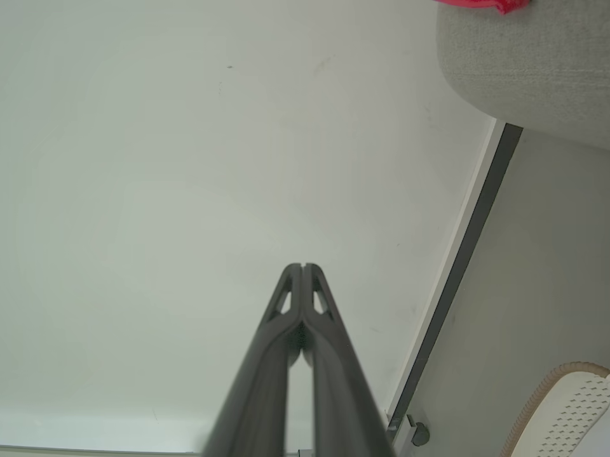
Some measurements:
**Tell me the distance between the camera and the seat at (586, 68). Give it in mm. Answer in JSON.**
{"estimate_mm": 182}

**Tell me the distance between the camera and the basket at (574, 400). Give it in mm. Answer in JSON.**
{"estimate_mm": 349}

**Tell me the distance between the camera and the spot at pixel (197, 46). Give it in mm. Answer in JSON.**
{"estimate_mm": 557}

